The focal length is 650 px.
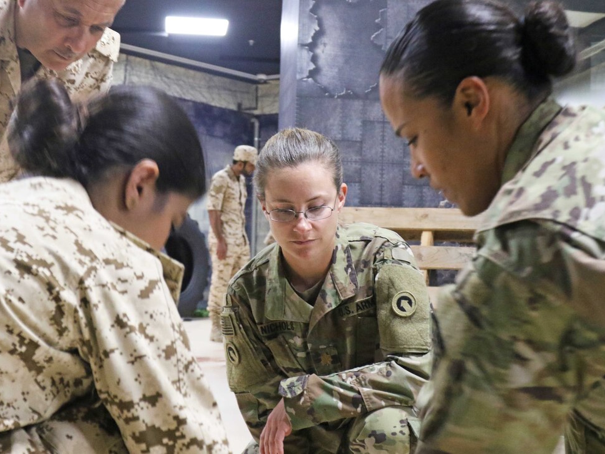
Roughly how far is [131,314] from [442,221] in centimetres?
293

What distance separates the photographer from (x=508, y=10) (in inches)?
39.2

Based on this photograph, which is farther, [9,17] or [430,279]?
[430,279]

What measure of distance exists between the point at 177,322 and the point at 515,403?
1.91 feet

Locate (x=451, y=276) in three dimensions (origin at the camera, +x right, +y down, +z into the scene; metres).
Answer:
(0.94, 0.31, 4.13)

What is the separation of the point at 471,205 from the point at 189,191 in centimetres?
53

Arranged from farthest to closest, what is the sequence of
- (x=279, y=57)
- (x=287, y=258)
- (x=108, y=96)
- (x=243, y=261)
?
1. (x=279, y=57)
2. (x=243, y=261)
3. (x=287, y=258)
4. (x=108, y=96)

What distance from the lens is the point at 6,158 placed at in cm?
196

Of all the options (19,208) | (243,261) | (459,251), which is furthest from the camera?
(243,261)

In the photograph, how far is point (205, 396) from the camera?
1147 millimetres

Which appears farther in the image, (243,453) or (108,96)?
(243,453)

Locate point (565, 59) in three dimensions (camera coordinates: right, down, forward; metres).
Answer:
(0.38, -0.24, 0.95)

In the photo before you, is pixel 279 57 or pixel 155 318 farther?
pixel 279 57

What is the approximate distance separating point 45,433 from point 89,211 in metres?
0.36

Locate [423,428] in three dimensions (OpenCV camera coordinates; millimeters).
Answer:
(157, 261, 847)

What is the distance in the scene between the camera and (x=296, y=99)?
4359mm

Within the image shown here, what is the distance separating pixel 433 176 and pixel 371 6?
3.57 meters

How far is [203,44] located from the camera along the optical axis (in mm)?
8417

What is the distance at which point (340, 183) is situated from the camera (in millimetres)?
1934

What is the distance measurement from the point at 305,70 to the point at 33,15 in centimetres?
261

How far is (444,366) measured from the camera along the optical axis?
825mm

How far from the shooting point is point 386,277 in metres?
1.76

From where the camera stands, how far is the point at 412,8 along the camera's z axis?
4.32 meters
